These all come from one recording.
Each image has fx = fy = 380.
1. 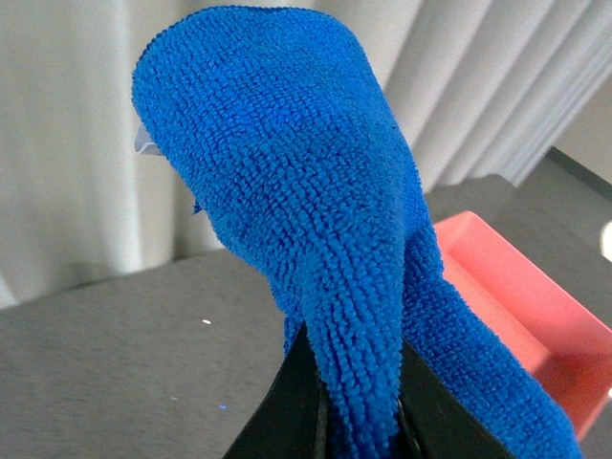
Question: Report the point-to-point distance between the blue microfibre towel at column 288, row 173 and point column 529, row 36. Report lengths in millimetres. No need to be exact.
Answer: approximately 789 millimeters

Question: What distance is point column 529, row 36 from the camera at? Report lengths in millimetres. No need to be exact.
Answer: approximately 678 millimeters

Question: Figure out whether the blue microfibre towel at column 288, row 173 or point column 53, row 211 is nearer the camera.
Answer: the blue microfibre towel at column 288, row 173

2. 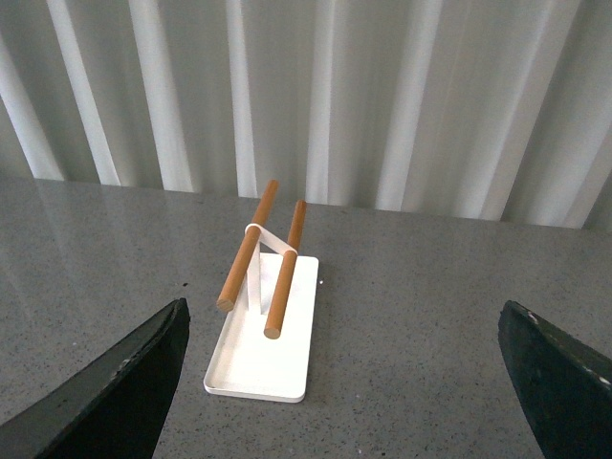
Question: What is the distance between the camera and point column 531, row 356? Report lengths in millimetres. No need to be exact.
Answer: approximately 87 millimeters

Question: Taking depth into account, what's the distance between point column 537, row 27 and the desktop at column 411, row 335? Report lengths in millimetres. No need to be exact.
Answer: approximately 473 millimeters

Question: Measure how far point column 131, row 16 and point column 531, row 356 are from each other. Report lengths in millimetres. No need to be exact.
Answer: approximately 721 millimeters

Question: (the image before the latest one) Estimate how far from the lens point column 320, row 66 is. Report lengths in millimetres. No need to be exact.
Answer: approximately 124 millimeters

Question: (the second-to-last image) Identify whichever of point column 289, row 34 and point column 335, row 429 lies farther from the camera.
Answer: point column 289, row 34

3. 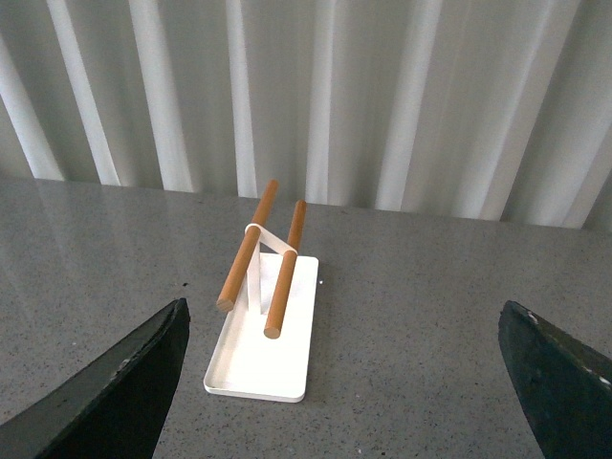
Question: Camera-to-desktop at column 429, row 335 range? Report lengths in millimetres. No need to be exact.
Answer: approximately 468 millimeters

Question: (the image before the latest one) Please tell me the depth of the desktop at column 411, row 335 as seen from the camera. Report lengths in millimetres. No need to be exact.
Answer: approximately 466 millimeters

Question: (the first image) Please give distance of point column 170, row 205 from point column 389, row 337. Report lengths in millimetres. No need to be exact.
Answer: approximately 468 millimeters

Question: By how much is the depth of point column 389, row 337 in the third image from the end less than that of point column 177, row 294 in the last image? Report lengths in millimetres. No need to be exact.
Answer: 443 millimeters

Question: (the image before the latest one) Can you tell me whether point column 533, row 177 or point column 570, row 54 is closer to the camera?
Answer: point column 570, row 54

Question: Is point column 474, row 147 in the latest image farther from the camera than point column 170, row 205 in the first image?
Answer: yes

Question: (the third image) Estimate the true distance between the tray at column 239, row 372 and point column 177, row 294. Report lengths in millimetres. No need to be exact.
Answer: approximately 162 millimeters

